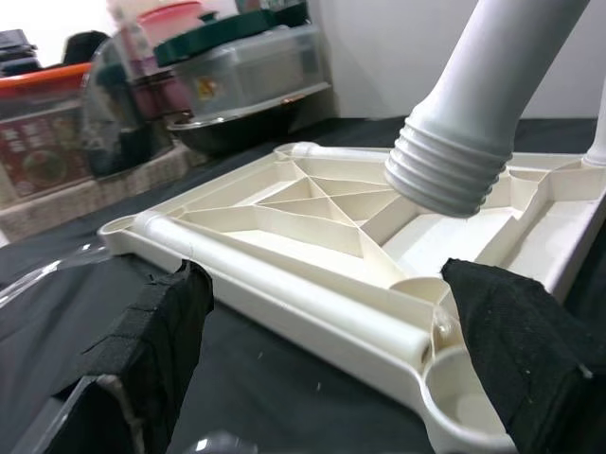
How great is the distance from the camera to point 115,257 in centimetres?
47.8

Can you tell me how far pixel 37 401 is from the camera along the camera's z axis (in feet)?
0.922

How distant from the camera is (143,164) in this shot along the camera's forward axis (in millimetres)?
997

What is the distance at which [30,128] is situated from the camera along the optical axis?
871 millimetres

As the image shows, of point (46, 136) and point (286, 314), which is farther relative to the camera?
point (46, 136)

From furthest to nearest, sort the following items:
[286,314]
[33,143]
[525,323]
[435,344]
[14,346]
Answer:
[33,143], [14,346], [286,314], [435,344], [525,323]

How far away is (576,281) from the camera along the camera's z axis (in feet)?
0.879

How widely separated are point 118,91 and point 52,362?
2.680 feet

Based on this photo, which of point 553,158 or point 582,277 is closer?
point 582,277

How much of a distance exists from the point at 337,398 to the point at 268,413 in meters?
0.042

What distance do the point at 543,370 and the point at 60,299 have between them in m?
0.464

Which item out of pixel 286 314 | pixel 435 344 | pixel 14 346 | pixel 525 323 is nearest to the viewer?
pixel 525 323

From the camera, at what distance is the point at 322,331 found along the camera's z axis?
0.239 meters

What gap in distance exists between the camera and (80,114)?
2.987ft

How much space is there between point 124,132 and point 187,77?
23.8 cm

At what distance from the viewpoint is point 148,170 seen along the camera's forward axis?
99.7 centimetres

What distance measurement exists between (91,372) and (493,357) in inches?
2.97

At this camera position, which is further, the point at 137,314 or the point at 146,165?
the point at 146,165

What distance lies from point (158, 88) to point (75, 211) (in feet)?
1.267

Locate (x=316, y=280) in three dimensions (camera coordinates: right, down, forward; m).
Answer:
(0.008, 0.041, 0.290)

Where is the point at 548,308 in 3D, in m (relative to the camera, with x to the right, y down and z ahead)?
(0.044, 0.015, 0.070)

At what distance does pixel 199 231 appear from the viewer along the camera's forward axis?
41.7 centimetres

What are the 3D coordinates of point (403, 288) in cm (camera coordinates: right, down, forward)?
(6.3, 4.0, 24.8)
